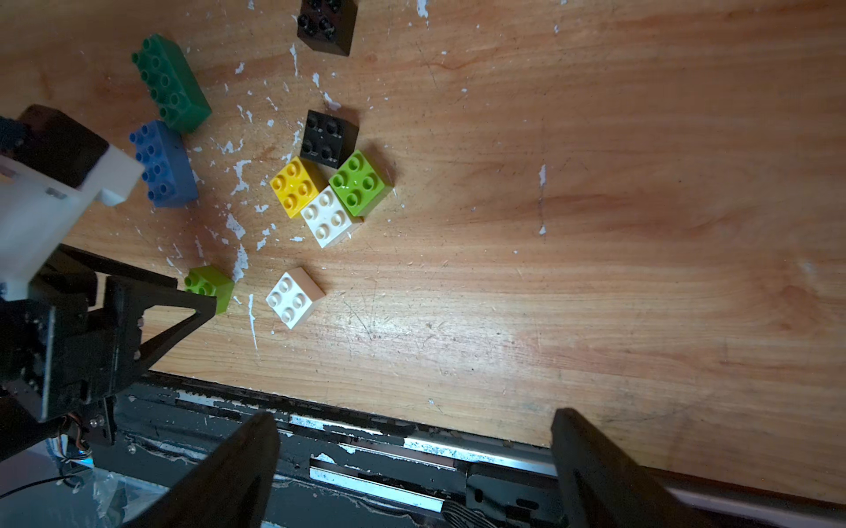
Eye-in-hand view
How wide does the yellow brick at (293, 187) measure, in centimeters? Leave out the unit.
3.7
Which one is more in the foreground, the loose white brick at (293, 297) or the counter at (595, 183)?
counter
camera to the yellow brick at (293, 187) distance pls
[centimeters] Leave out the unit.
22.8
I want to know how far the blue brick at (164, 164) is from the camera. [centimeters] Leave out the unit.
25.3
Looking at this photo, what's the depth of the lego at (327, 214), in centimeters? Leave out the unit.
22.2
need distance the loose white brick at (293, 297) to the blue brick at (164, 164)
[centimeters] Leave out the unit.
15.6
